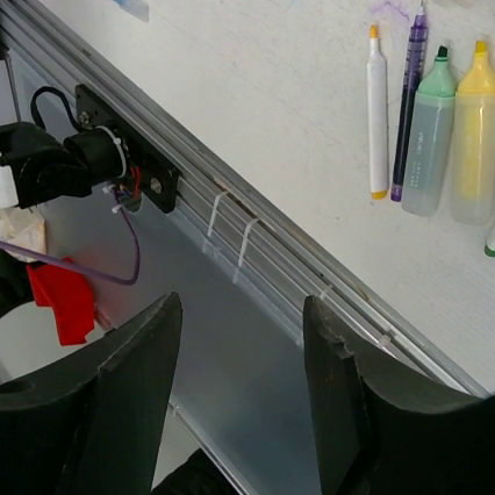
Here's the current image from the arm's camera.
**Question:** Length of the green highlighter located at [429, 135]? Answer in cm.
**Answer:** 10.3

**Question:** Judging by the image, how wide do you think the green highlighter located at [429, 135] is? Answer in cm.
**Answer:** 2.3

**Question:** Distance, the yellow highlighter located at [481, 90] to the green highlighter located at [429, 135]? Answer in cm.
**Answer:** 3.8

